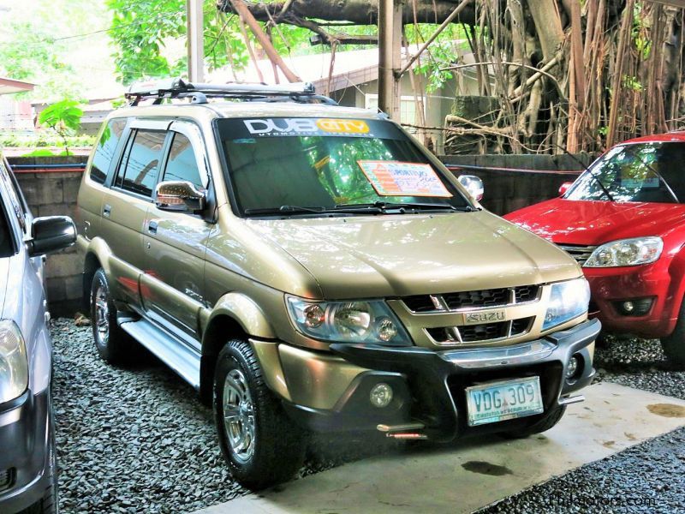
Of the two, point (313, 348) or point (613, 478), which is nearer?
point (313, 348)

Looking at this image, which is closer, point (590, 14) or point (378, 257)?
point (378, 257)

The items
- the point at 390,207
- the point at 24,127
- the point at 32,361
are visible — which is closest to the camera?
the point at 32,361

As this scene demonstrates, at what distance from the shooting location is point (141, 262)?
460cm

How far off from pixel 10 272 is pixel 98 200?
2.53 meters

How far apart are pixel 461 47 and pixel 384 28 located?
8467mm

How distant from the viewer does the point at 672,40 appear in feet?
33.9

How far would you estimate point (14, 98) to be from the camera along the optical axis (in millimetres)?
17375

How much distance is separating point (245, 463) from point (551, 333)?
1517mm

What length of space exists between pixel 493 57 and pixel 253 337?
912 centimetres

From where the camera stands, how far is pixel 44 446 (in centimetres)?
243

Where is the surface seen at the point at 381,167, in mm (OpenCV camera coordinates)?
(220, -504, 4148)

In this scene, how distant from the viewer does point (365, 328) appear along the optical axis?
10.00ft

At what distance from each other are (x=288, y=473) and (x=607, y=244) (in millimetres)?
2923

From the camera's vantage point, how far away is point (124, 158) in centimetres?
519

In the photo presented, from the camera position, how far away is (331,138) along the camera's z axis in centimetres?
421

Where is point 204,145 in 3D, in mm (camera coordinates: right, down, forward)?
(-757, -612, 4031)

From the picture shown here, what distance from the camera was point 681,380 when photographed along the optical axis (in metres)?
5.10

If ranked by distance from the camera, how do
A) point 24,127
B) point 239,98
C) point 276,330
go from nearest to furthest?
point 276,330 < point 239,98 < point 24,127

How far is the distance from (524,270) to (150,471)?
2.07 meters

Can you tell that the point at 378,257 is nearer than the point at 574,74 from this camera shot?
Yes

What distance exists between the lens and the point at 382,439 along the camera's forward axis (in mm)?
3119

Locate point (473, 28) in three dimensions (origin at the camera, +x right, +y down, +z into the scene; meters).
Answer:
(2.11, -3.70, 11.92)
